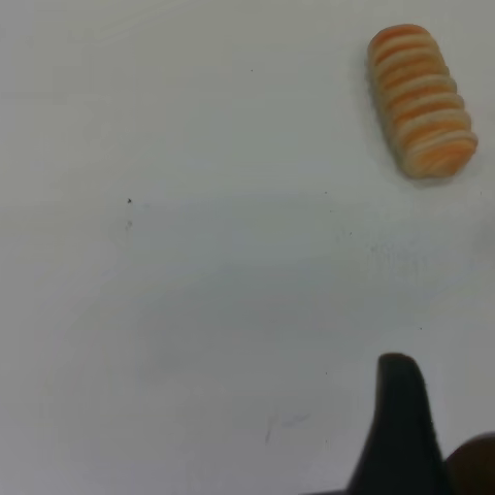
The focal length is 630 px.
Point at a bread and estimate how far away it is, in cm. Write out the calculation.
Pixel: (425, 119)
Endpoints: (381, 117), (456, 86)
Span in pixels = sqrt((456 - 381)^2 + (117 - 86)^2) = 81 px
Physical span ≈ 6.3 cm
Distance = focal length * physical span / span in pixels = 630 * 6.3 / 81 = 49.0 cm
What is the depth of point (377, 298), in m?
0.459
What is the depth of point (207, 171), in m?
0.505
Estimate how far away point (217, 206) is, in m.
0.490
